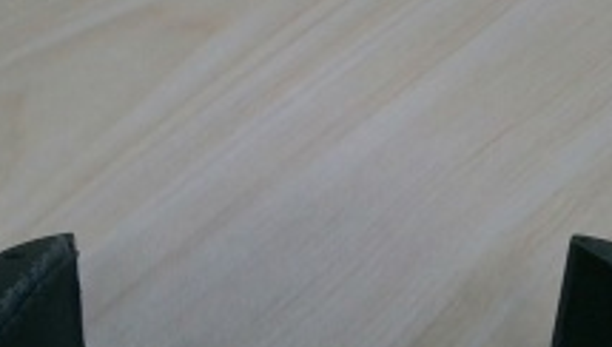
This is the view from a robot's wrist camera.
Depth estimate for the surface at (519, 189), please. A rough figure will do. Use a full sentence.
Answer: In this image, the depth of the surface at (519, 189) is roughly 14 centimetres.
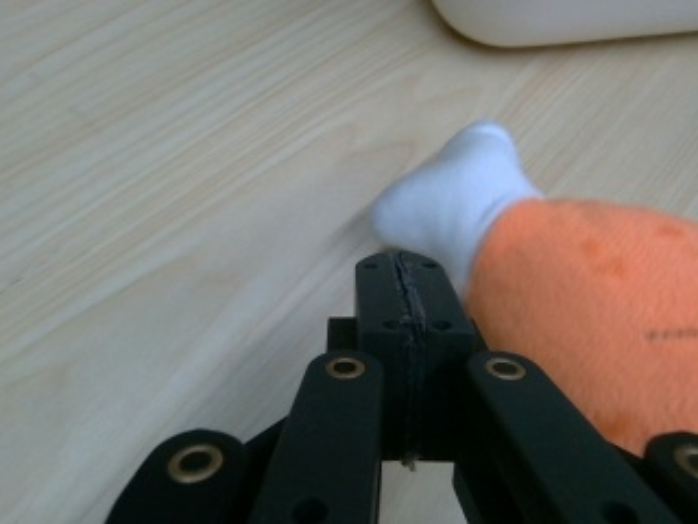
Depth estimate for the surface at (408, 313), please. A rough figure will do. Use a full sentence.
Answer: In this image, the depth of the surface at (408, 313) is roughly 8 centimetres.
